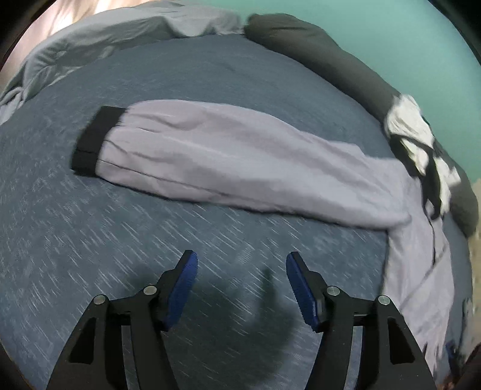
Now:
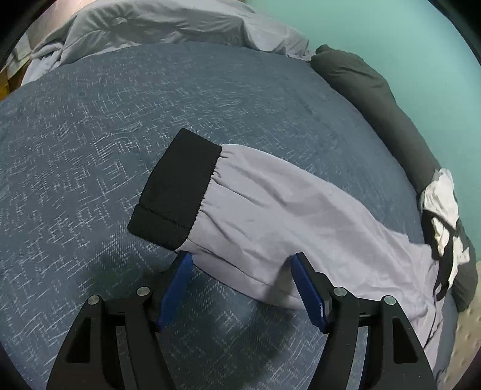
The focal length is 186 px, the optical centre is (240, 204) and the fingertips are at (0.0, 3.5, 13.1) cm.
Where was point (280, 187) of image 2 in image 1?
[171, 117]
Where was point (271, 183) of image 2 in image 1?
[162, 116]
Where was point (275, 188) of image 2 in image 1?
[167, 118]
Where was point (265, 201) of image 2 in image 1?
[159, 128]
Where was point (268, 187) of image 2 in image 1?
[161, 120]
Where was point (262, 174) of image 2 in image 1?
[156, 113]
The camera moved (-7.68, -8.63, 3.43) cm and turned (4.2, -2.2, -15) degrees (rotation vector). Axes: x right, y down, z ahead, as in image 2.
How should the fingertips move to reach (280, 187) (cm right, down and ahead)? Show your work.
Same point in image 1: (171, 117)
Lens distortion: too large to triangulate
Depth by eye ≈ 14.4 cm
Right of the camera = (x − centre x) × depth ÷ focal length = (280 − 240) × 14.4 ÷ 186 = 3.1 cm
Down from the camera = (y − centre y) × depth ÷ focal length = (187 − 204) × 14.4 ÷ 186 = -1.3 cm
From the fingertips = (right, down, depth) − fingertips = (3.1, -1.3, 14.4) − (0.0, 3.5, 13.1) = (3.1, -4.8, 1.3) cm
Is that point where the fingertips would close? no
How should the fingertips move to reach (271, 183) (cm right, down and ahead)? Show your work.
Same point in image 1: (162, 116)
Lens distortion: too large to triangulate
Depth by eye ≈ 14.1 cm
Right of the camera = (x − centre x) × depth ÷ focal length = (271 − 240) × 14.1 ÷ 186 = 2.3 cm
Down from the camera = (y − centre y) × depth ÷ focal length = (183 − 204) × 14.1 ÷ 186 = -1.6 cm
From the fingertips = (right, down, depth) − fingertips = (2.3, -1.6, 14.1) − (0.0, 3.5, 13.1) = (2.3, -5.1, 1.0) cm
Is that point where the fingertips would close? no
